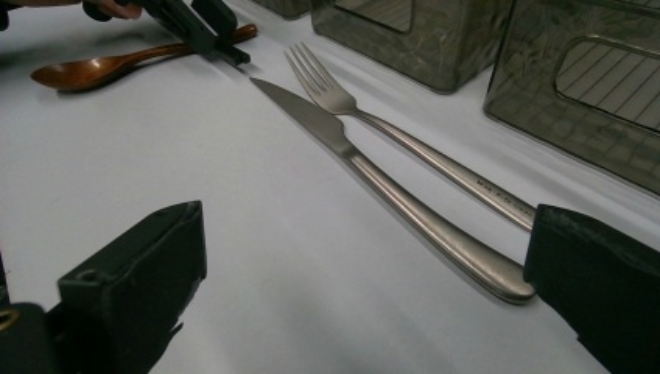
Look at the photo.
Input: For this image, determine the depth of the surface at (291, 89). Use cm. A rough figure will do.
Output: It's about 25 cm away.
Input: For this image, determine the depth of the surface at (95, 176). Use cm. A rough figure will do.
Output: It's about 21 cm away.
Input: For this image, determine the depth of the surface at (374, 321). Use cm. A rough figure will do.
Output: It's about 14 cm away.
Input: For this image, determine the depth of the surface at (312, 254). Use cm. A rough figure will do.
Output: It's about 16 cm away.
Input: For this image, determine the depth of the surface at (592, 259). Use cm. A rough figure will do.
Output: It's about 7 cm away.
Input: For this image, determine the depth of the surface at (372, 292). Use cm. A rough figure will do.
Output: It's about 15 cm away.
